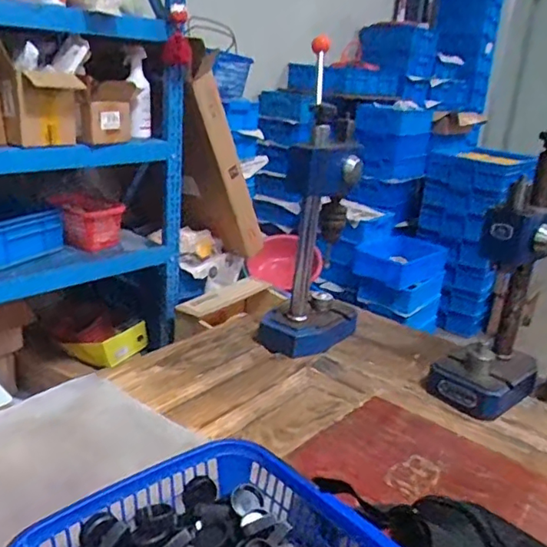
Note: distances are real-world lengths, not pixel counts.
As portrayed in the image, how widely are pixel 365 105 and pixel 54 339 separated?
139.7 cm

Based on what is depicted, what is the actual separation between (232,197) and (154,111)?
0.355m

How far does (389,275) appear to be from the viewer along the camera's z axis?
2.137m

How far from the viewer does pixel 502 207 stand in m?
0.815

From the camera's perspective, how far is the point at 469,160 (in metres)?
2.416

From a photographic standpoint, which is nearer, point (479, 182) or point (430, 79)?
point (479, 182)

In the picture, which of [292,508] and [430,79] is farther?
[430,79]

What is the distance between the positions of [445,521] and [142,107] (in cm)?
121.0

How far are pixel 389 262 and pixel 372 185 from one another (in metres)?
0.398

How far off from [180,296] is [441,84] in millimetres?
1782

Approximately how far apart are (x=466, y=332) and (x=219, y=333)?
1.784 metres

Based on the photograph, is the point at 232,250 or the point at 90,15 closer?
the point at 90,15

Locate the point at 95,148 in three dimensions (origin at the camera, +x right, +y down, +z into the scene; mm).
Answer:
(-422, -296, 1322)

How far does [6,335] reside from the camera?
5.318ft

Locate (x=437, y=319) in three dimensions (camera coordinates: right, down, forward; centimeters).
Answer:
(67.7, 18.9, 229.8)

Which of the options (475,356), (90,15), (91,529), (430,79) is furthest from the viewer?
(430,79)

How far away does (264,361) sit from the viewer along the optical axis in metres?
0.976

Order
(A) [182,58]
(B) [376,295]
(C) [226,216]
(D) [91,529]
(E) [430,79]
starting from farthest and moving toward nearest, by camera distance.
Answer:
(E) [430,79], (B) [376,295], (C) [226,216], (A) [182,58], (D) [91,529]

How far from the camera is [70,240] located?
1.486m

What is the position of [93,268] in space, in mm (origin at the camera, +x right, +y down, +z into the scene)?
(-485, -13, 1499)

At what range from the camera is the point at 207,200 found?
5.632 feet

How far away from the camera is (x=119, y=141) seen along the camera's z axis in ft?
4.409

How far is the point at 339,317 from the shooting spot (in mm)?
1072
